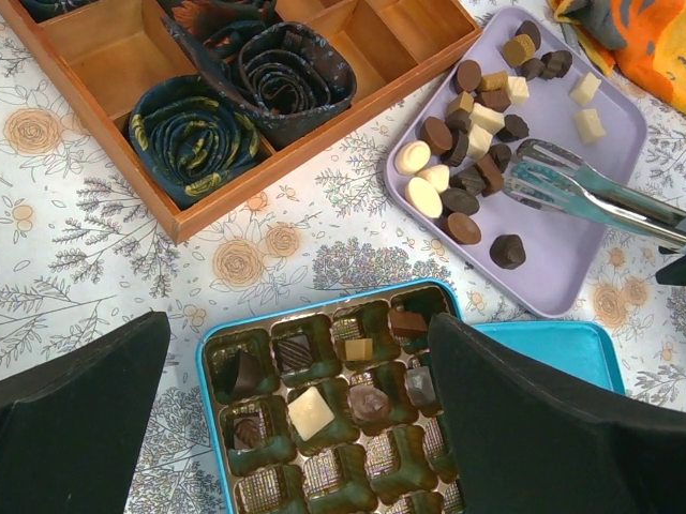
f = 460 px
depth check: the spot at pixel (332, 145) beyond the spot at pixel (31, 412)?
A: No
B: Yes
B
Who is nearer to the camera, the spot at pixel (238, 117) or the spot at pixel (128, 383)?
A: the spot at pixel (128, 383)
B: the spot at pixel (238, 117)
A
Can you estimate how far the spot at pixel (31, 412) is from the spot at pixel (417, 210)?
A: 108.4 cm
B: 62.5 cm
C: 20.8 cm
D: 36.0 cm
D
